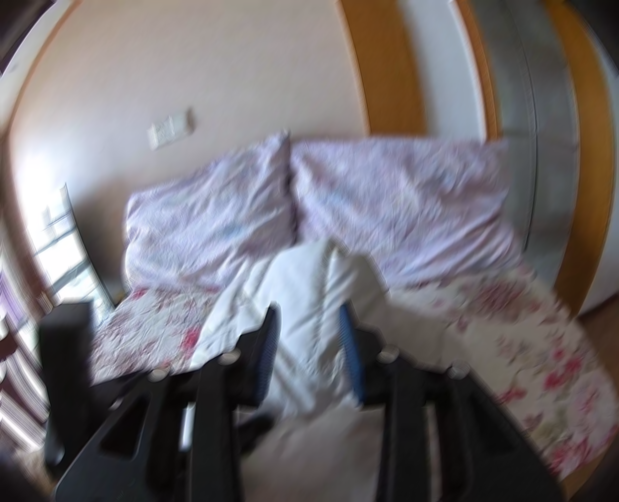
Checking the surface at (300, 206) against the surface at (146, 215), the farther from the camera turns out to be the surface at (146, 215).
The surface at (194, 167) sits 26.0 inches from the camera.
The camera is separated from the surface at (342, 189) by 19.4 inches.
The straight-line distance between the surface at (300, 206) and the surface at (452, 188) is 13.8 inches.
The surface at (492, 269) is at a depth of 17.0 inches.
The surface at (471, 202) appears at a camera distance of 17.4 inches.
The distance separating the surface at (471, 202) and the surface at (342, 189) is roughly 11.8 inches.
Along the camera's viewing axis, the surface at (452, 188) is 17.4 inches out.
